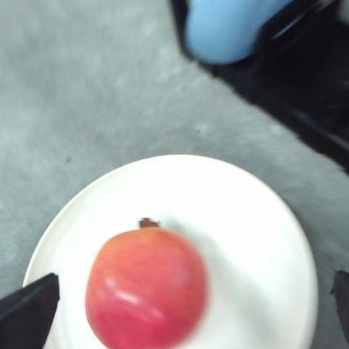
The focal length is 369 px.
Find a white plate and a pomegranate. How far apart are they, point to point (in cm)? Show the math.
White plate: at (270, 246), depth ~ 25.8 cm
Pomegranate: at (147, 291), depth ~ 20.6 cm
Difference in the image plane ~ 8.1 cm
Depth difference = 25.8 - 20.6 = 5.2 cm
Total distance = sqrt(difference in the image plane**2 + depth difference**2) = sqrt(8.1**2 + 5.2**2) = 9.6 cm
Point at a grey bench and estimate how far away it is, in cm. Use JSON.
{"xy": [25, 123], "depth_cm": 36.8}
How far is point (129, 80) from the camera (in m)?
0.370
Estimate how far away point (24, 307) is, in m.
0.094
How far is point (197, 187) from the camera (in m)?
0.295
